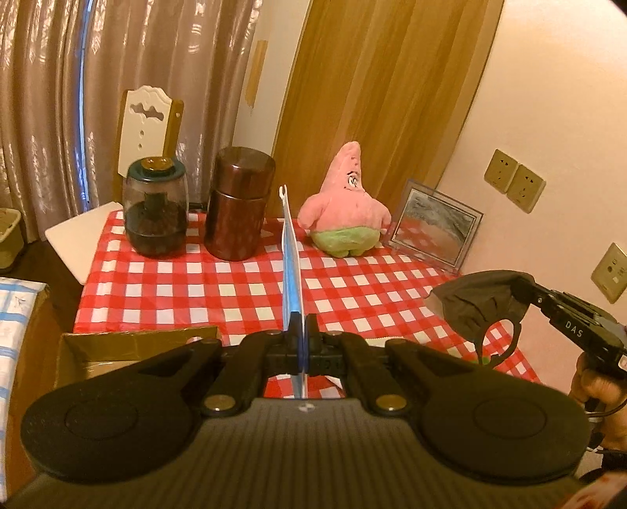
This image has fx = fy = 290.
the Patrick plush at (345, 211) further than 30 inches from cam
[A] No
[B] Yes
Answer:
A
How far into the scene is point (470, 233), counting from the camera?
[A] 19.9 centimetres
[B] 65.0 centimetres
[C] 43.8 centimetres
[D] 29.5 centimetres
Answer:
B
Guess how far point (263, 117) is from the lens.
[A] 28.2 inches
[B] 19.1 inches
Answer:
A
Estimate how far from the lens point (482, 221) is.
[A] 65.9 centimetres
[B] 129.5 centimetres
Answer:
A
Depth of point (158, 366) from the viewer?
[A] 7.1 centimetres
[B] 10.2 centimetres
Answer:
A
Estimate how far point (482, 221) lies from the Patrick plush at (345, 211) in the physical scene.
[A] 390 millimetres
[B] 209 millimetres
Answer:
A
